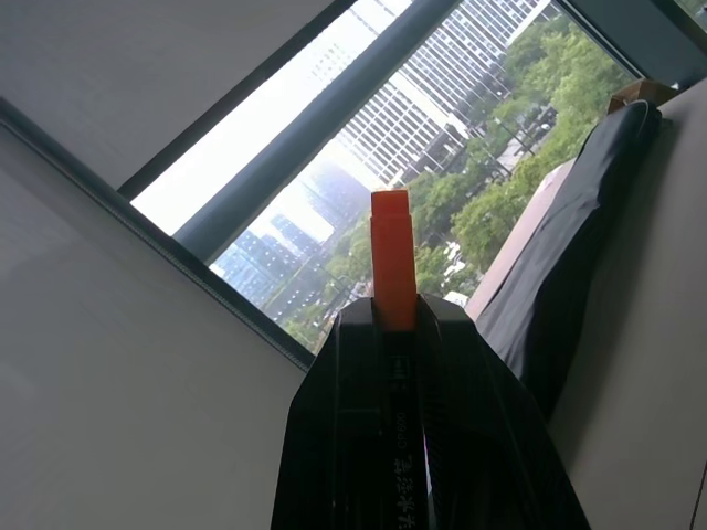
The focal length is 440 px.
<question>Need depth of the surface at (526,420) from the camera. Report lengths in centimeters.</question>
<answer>6.3</answer>
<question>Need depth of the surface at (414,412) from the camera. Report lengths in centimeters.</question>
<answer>7.9</answer>
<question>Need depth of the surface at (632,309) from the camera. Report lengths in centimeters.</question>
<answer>29.9</answer>
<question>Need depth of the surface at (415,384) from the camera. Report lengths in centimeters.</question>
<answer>8.1</answer>
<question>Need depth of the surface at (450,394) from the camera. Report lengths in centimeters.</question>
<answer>6.4</answer>
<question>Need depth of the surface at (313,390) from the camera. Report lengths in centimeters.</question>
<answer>6.8</answer>
